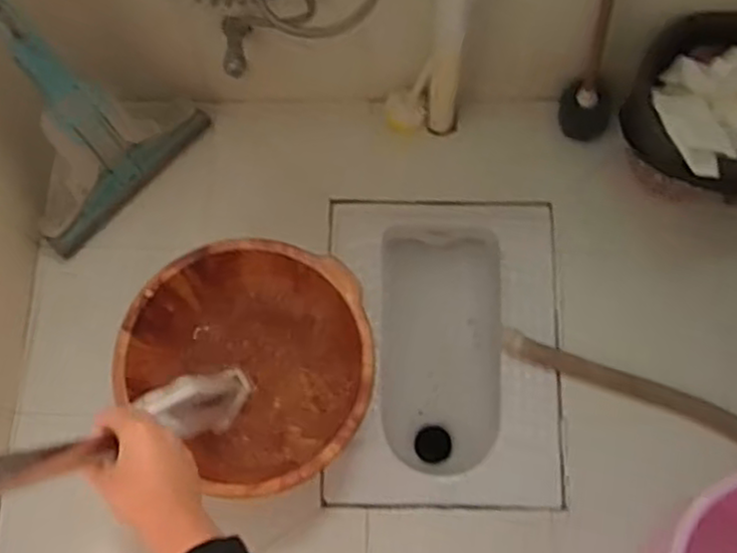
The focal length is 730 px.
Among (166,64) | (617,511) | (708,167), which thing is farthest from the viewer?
(166,64)

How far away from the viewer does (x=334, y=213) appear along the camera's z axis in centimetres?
139.4

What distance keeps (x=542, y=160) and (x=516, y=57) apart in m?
0.22

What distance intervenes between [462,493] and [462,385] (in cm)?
22.6

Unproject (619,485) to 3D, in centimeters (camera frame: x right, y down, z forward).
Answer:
(41.9, 35.0, 122.1)

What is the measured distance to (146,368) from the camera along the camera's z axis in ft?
3.72

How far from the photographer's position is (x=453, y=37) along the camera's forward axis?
1134 millimetres

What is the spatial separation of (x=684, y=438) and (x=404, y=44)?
81.9cm

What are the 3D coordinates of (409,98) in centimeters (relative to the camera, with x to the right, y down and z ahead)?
(7.8, -33.4, 137.5)

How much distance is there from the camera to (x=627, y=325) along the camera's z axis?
148.4cm

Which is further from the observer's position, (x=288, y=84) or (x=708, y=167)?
(x=288, y=84)

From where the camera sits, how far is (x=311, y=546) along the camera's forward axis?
1232 mm

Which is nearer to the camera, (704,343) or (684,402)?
(684,402)

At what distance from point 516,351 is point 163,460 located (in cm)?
86.0

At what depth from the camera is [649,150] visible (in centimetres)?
119.1

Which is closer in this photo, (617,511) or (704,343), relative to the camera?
(617,511)

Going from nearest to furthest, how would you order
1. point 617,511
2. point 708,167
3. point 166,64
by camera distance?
point 708,167, point 617,511, point 166,64

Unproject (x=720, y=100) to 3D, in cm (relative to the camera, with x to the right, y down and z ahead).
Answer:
(58.5, -29.2, 121.6)

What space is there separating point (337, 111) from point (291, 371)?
54.6 cm

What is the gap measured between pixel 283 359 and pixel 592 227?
0.67 m

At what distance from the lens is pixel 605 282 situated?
4.826ft

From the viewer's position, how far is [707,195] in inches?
54.23

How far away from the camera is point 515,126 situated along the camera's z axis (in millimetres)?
1446
